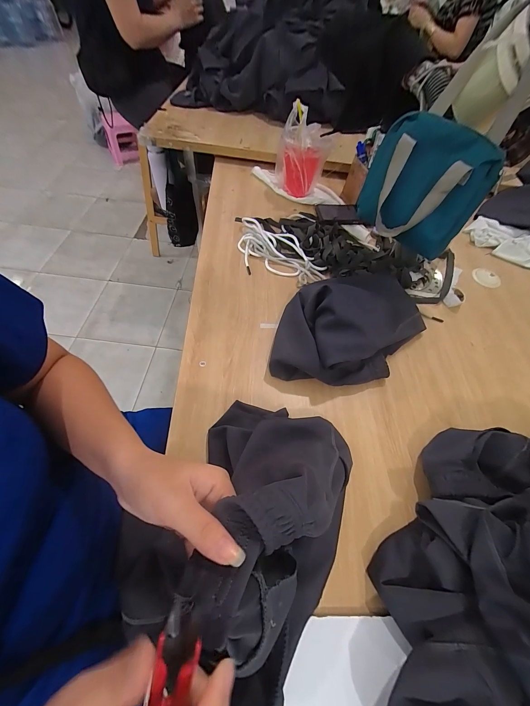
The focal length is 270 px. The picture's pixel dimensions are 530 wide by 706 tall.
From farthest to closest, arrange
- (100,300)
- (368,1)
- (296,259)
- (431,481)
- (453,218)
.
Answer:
(100,300)
(368,1)
(296,259)
(453,218)
(431,481)

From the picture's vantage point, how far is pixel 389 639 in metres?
0.307

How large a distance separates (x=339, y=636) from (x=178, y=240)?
1.343m

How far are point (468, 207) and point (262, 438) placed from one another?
0.479 metres

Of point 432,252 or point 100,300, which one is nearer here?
point 432,252

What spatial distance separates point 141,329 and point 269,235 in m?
1.018

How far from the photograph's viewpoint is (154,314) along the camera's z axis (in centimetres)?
151.1

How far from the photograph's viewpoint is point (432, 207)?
0.444 meters

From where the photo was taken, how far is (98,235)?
1.827 m

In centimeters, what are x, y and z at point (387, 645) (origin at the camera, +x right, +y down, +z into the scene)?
(13.7, 32.8, 30.4)

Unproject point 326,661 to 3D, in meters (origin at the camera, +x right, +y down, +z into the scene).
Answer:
(0.068, 0.342, 0.300)

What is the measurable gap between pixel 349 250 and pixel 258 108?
729 millimetres

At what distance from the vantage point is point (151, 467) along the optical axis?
0.726 ft

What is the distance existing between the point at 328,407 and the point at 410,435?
0.139m

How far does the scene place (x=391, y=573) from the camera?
0.326 meters

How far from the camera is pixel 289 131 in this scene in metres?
0.685

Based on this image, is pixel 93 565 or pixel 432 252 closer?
pixel 93 565

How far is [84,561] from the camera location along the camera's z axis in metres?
0.279

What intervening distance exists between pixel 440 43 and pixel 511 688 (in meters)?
2.525

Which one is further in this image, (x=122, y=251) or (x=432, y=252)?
(x=122, y=251)

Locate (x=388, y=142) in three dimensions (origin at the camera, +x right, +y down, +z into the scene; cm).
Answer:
(21.0, -35.8, 46.1)

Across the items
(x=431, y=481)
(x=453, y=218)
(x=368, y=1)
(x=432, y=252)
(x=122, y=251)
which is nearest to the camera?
(x=431, y=481)

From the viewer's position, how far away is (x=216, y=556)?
0.580 feet
